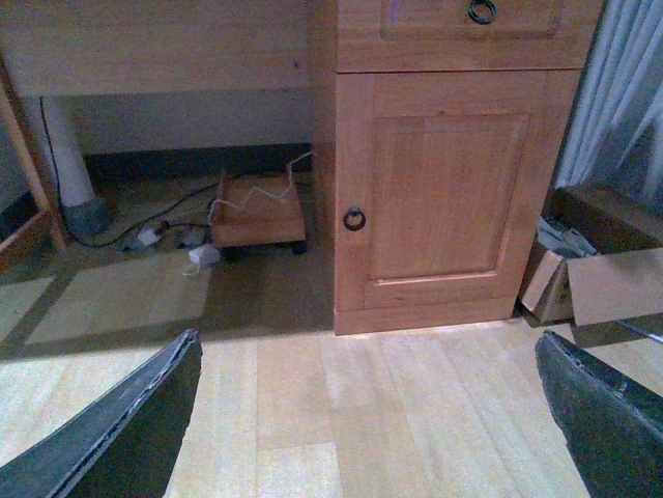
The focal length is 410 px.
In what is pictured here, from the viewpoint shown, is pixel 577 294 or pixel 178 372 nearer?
pixel 178 372

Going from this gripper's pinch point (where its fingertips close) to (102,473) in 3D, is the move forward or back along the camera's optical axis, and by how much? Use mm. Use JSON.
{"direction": "back", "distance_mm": 36}

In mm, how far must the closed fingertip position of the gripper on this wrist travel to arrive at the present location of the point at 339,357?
779

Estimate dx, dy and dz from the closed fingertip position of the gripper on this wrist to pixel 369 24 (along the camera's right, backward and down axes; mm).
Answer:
(47, -494, -355)

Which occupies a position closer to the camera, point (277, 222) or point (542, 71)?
point (542, 71)

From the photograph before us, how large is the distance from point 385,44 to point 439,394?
23.97 inches

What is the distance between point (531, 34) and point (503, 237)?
1.189 feet

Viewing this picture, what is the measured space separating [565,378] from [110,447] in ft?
0.294

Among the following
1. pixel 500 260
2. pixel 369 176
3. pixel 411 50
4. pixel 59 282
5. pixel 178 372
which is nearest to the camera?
pixel 178 372

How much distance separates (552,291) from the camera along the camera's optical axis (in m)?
0.837

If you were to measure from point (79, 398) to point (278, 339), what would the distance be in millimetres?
390

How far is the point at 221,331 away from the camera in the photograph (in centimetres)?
93.3

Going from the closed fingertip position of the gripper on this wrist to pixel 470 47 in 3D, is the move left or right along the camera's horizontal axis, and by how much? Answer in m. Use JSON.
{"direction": "right", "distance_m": 0.206}

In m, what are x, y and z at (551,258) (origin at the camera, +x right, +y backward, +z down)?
(0.440, -0.821, 0.010)

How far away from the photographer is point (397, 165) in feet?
2.366

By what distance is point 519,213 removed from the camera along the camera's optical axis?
2.629 feet

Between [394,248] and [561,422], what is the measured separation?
719 millimetres

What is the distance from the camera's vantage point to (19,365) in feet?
2.770

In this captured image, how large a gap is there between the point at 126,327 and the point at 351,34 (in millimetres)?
784

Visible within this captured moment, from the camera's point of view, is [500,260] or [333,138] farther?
[500,260]

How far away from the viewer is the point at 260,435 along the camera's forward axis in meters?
0.697

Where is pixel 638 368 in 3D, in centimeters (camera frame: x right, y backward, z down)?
(61.1, -81.3, 22.8)

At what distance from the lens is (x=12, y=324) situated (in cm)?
96.4

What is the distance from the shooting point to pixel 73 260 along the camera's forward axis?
47.55 inches

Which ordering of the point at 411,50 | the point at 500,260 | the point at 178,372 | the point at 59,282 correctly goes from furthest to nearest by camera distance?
the point at 59,282
the point at 500,260
the point at 411,50
the point at 178,372

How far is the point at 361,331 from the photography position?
2.971 feet

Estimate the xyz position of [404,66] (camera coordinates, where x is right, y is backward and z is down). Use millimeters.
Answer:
(112, -632, -288)
